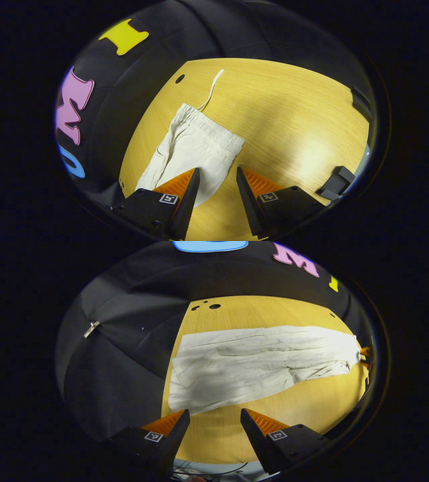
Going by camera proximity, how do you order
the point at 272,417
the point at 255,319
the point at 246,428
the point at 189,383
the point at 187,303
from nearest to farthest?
the point at 246,428, the point at 272,417, the point at 189,383, the point at 255,319, the point at 187,303

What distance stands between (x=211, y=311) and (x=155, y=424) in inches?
17.80

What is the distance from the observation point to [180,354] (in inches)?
11.26

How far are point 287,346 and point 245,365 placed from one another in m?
0.140

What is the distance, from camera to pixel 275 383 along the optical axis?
0.645 feet

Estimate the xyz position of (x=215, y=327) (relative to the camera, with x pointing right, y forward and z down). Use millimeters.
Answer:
(3, 328, -131)

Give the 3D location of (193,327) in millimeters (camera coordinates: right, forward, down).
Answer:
(-74, 349, -141)

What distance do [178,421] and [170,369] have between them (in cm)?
19.0

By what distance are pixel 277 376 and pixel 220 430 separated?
0.574ft

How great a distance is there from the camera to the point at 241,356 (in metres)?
0.250

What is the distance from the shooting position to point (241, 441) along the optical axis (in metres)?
0.146

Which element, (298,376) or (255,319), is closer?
(298,376)

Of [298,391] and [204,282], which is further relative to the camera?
[204,282]

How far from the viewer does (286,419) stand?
0.490ft

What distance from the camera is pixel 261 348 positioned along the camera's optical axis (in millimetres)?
251

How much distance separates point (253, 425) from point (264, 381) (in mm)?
135

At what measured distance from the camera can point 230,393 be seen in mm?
205

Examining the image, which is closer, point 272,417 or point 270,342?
point 272,417

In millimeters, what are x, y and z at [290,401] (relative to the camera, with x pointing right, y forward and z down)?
(158, 168, 91)

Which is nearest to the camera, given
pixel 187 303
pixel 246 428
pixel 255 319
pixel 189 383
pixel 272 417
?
pixel 246 428

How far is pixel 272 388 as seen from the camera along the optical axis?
0.194 m

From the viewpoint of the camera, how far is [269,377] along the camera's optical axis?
0.207m

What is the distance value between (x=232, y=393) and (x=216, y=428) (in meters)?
0.085
